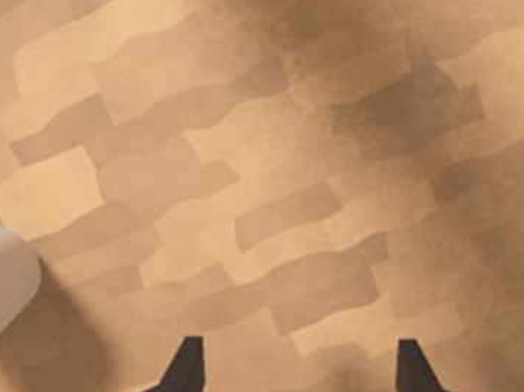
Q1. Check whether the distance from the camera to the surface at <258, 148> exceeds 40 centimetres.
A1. no

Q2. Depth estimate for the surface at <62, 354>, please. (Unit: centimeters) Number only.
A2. 29.1

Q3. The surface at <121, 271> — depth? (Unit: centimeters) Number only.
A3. 27.1

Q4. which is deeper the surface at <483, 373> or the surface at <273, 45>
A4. surface at <483, 373>

